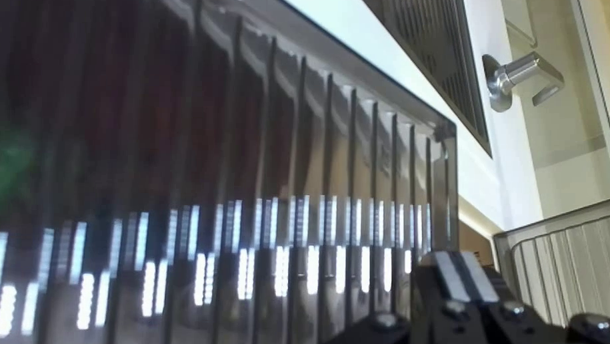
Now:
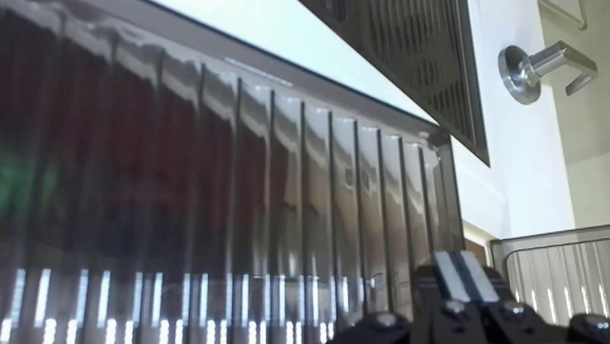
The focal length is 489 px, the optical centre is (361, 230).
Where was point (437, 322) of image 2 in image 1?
on the gripper
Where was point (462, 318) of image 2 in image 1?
on the gripper
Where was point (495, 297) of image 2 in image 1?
on the gripper
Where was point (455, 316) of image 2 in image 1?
on the gripper
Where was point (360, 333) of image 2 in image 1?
on the gripper
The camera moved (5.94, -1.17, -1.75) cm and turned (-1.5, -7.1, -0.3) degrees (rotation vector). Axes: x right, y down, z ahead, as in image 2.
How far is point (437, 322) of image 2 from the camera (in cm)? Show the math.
In image 1: it moves with the camera, so can't triangulate
Depth by eye ~ 12.3 cm
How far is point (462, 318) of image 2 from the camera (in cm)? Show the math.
In image 1: it moves with the camera, so can't triangulate
Depth by eye ~ 12.5 cm
